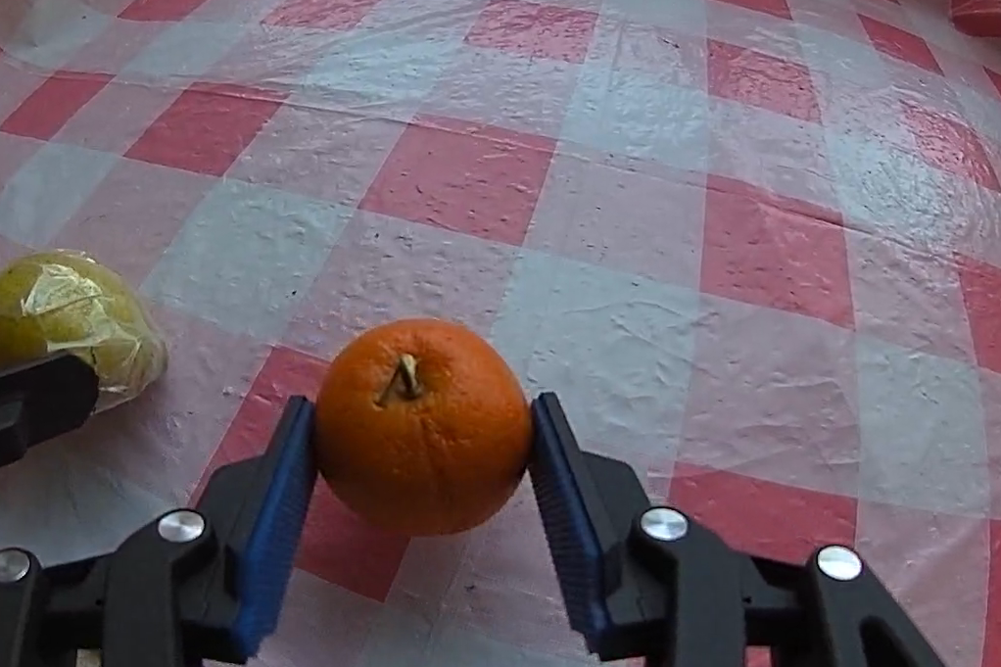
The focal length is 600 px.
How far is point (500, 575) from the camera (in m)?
0.12
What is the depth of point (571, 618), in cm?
7.6
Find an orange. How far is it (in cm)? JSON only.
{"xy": [425, 416], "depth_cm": 10.3}
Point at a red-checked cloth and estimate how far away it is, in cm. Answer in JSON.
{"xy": [697, 71], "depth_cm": 24.9}
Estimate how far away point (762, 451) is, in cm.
13.7
